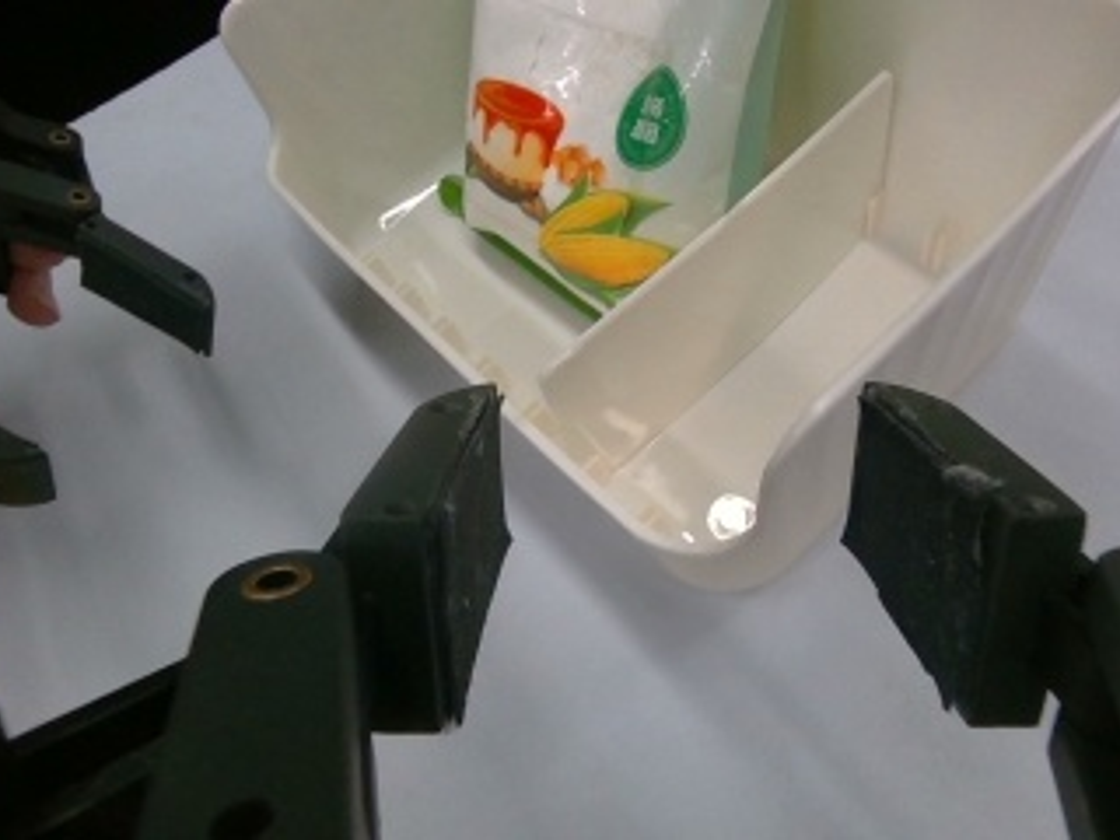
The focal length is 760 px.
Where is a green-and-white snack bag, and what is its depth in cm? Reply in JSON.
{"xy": [617, 96], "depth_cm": 21.5}
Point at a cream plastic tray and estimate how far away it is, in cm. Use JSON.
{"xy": [953, 99], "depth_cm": 19.3}
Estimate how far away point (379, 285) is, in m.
0.219
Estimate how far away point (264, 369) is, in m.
0.289
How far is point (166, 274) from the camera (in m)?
0.204
